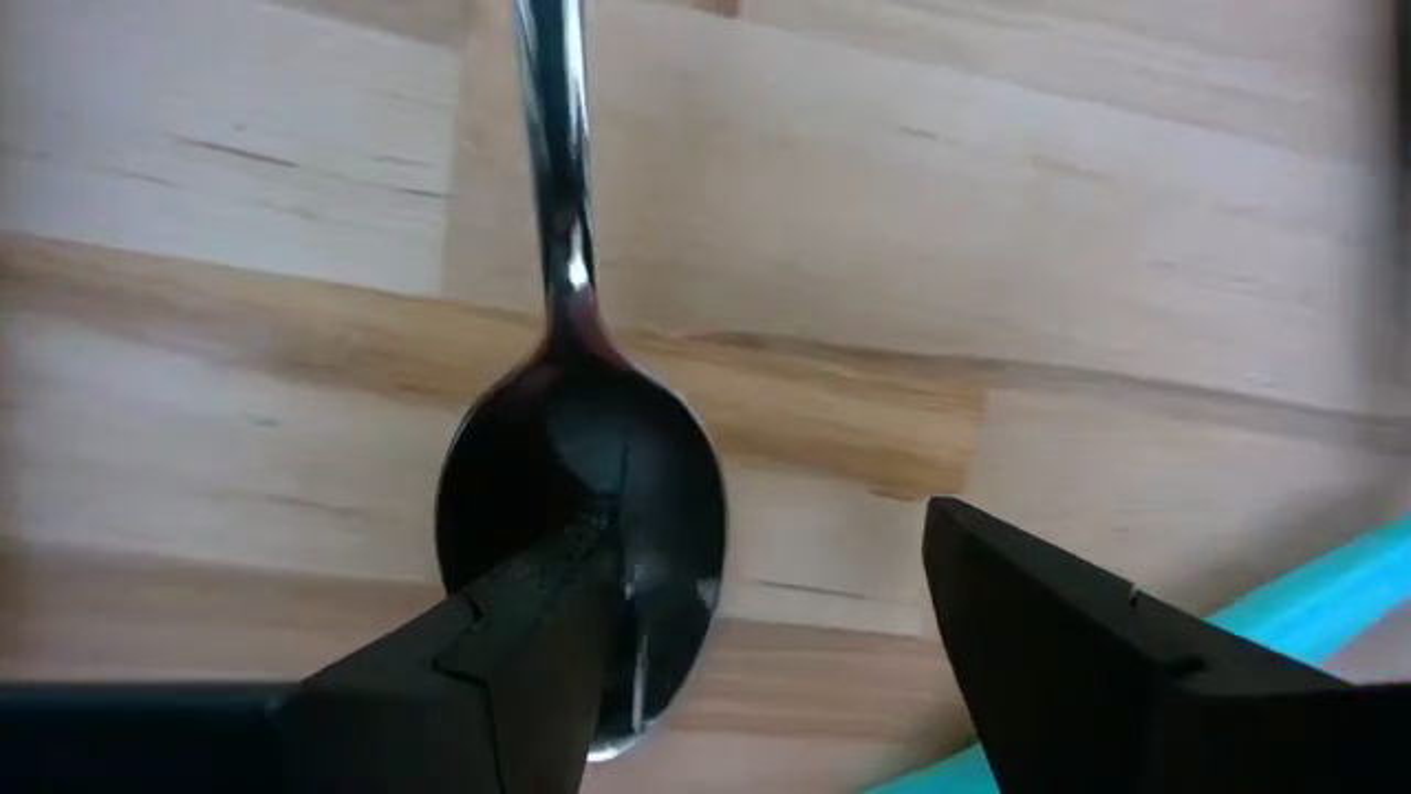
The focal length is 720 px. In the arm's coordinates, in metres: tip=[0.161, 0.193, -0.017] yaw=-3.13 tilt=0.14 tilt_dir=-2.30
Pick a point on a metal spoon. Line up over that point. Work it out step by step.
Metal spoon: pixel (580, 440)
Where the gripper would land: (777, 528)
Offset right in the image ≈ -0.028 m
Offset up in the image ≈ 0.016 m
Image right, in the arm's axes = (cos(yaw), sin(yaw)) = (cos(-3.13), sin(-3.13)) = (-1.000, -0.012)
Image up, in the arm's axes = (-sin(yaw), cos(yaw)) = (0.012, -1.000)
Move = offset right · image right + offset up · image up = -0.028 · (-1.000, -0.012) + 0.016 · (0.012, -1.000) = (0.028, -0.016) m
Goal = tip + move = (0.161, 0.193) + (0.028, -0.016) = (0.189, 0.177) m
Distance to move = √(0.028² + (-0.016)²) = 0.032 m
Lined up before moving (within 0.02 m)? 0.032 ≥ 0.02, so no
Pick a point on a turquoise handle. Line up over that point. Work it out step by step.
Turquoise handle: pixel (1315, 607)
Where the gripper would land: (777, 528)
Offset right in the image ≈ 0.083 m
Offset up in the image ≈ -0.012 m
Image right, in the arm's axes = (cos(yaw), sin(yaw)) = (cos(-3.13), sin(-3.13)) = (-1.000, -0.012)
Image up, in the arm's axes = (-sin(yaw), cos(yaw)) = (0.012, -1.000)
Move = offset right · image right + offset up · image up = 0.083 · (-1.000, -0.012) + (-0.012) · (0.012, -1.000) = (-0.083, 0.011) m
Goal = tip + move = (0.161, 0.193) + (-0.083, 0.011) = (0.078, 0.204) m
Distance to move = √((-0.083)² + 0.011²) = 0.084 m
Lined up before moving (within 0.02 m)? 0.084 ≥ 0.02, so no
